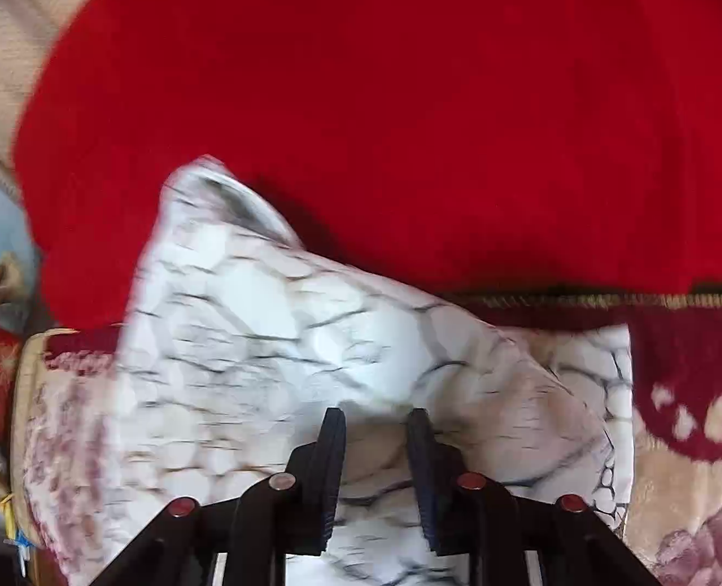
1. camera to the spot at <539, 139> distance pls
14.5 centimeters
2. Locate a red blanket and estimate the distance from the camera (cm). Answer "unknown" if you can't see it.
<419, 109>, 15.1 centimeters
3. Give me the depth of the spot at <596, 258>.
15.8 centimeters
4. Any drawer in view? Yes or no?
No
